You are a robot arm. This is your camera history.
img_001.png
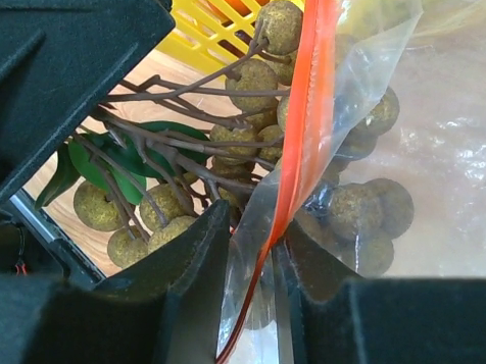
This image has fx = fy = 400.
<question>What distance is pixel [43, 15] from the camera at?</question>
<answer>109 mm.</answer>
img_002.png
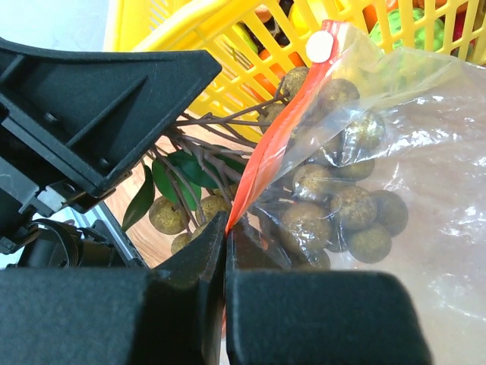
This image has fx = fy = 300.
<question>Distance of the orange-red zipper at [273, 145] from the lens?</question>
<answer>126 mm.</answer>
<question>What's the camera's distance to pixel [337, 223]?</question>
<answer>151 mm.</answer>
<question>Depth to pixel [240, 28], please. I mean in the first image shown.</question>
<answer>280 mm.</answer>
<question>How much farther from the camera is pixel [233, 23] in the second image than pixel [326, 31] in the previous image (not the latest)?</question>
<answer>50 mm.</answer>
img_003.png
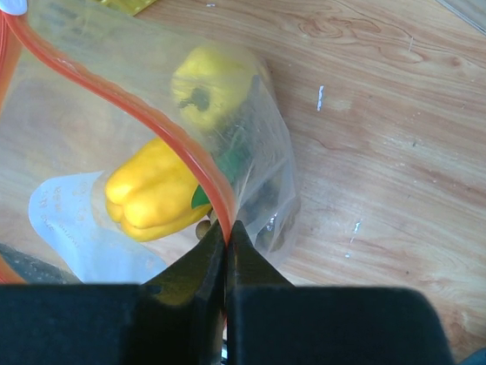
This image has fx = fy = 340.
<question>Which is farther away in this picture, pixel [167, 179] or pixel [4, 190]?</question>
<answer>Pixel [4, 190].</answer>
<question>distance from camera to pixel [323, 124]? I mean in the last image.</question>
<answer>359 mm.</answer>
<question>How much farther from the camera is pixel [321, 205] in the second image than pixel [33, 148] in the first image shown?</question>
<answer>27 mm.</answer>
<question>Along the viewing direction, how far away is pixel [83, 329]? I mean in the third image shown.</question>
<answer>31 mm.</answer>
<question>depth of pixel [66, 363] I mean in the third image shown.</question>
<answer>29 mm.</answer>
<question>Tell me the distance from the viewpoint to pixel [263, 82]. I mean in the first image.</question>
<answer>150 mm.</answer>
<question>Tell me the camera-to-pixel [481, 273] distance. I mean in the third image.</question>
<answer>346 mm.</answer>
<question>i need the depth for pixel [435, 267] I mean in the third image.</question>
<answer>353 mm.</answer>
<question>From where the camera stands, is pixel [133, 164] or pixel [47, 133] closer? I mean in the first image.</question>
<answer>Pixel [47, 133].</answer>
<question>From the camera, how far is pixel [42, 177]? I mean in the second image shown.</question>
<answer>125 mm.</answer>
